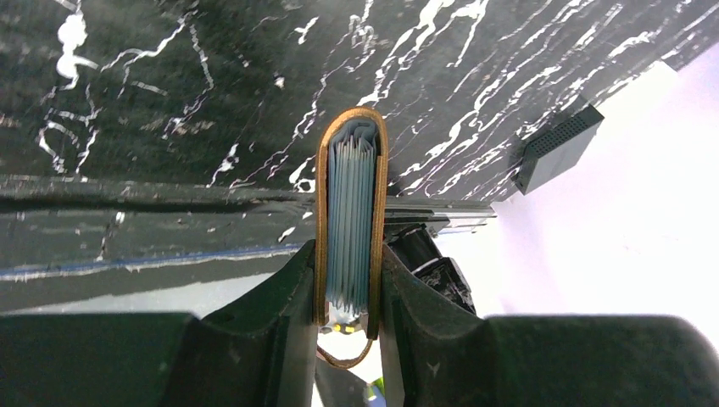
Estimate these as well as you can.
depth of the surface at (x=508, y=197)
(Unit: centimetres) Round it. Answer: 71
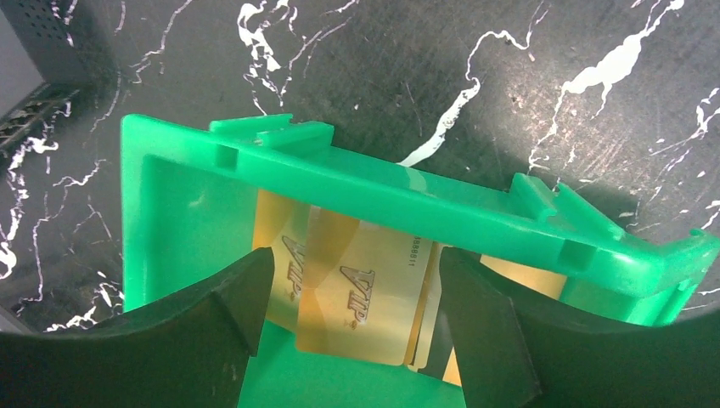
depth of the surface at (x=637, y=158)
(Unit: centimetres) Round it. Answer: 14
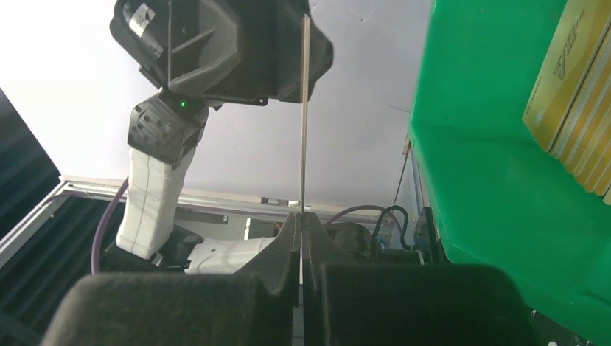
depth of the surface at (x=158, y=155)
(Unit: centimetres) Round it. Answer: 34
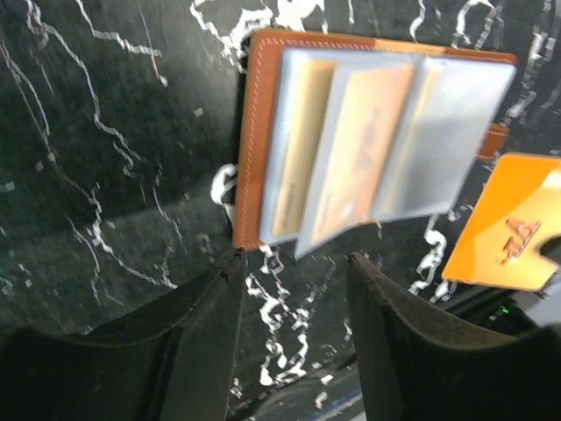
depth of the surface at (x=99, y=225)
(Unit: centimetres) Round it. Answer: 16
